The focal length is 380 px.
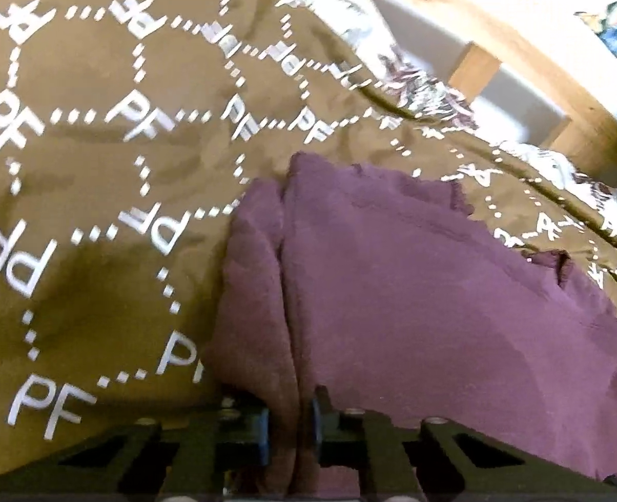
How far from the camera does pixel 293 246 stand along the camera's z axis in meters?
0.20

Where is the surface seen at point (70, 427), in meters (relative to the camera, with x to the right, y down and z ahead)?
(-0.096, 0.068, 0.119)

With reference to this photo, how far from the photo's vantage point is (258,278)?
0.582 ft

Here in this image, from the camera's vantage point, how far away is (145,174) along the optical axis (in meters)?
0.19

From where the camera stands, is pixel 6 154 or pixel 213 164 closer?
pixel 6 154

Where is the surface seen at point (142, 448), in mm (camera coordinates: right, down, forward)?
(-38, 44, 72)

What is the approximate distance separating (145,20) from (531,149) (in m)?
0.48

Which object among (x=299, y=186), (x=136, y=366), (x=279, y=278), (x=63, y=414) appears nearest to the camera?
(x=63, y=414)

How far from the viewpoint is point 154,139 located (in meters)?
0.19

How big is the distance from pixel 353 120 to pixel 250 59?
0.10 meters

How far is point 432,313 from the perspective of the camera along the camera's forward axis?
218mm

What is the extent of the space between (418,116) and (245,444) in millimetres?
359

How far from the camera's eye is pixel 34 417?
0.364ft

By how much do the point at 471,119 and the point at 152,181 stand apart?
0.38 m

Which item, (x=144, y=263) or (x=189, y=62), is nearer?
(x=144, y=263)

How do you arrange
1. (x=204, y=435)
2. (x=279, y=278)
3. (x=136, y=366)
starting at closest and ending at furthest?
(x=204, y=435)
(x=136, y=366)
(x=279, y=278)

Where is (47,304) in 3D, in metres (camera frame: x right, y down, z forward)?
(-0.108, 0.019, 0.130)

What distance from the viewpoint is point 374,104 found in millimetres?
347

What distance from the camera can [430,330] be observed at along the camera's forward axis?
0.688 feet

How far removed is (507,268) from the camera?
0.892 ft

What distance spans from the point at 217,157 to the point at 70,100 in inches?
3.90

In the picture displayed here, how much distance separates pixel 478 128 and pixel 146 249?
16.27 inches

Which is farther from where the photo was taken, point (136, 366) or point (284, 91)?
point (284, 91)
